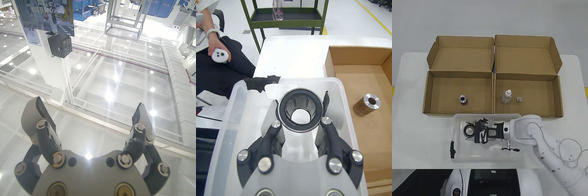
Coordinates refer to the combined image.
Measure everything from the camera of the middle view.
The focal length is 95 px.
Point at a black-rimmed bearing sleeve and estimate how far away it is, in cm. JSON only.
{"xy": [300, 128], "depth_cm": 9.8}
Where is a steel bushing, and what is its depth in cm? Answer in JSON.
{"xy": [366, 107], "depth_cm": 19.7}
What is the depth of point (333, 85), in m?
0.178
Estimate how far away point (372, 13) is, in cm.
204.1
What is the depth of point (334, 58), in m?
0.298
